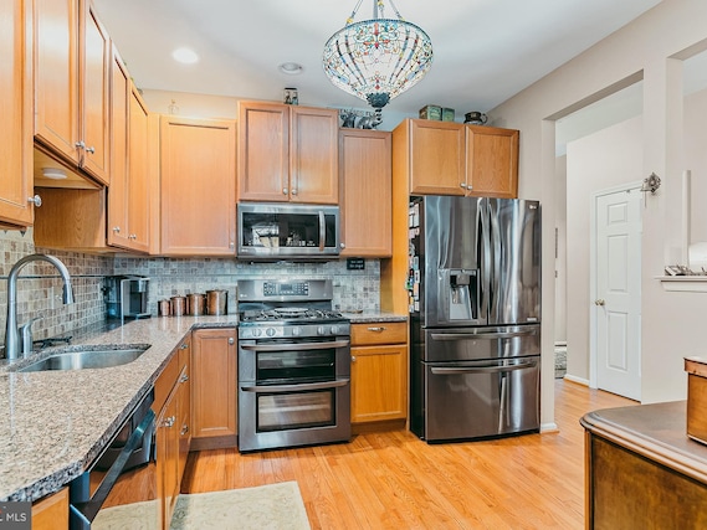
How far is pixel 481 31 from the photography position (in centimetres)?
260

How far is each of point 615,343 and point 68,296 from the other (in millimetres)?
4762

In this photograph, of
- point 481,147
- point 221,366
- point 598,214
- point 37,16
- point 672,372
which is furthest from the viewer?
point 598,214

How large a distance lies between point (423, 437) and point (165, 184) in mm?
2677

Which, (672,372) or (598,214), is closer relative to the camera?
(672,372)

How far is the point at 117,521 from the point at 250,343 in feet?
6.07

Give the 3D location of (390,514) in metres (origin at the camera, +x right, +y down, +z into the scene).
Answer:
(0.19, 1.28, 2.17)

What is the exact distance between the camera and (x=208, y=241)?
3.22 meters

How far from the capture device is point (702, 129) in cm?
363

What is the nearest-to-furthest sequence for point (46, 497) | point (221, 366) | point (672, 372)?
point (46, 497) → point (672, 372) → point (221, 366)

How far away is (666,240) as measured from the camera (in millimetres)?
2268

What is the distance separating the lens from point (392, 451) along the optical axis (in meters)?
2.93

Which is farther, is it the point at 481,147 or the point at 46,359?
the point at 481,147

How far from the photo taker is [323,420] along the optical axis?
301 cm

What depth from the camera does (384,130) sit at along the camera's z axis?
3788mm

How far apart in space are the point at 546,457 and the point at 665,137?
208 cm

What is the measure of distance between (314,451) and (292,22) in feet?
9.06

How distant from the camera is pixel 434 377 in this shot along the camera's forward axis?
3.08 meters

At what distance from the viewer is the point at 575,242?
498 cm

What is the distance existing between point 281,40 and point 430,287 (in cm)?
194

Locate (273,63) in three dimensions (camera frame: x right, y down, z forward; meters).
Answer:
(-0.57, -1.43, 2.98)

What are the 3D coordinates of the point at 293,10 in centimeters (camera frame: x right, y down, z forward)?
(-34, -143, 237)

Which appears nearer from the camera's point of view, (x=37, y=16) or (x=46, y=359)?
(x=37, y=16)
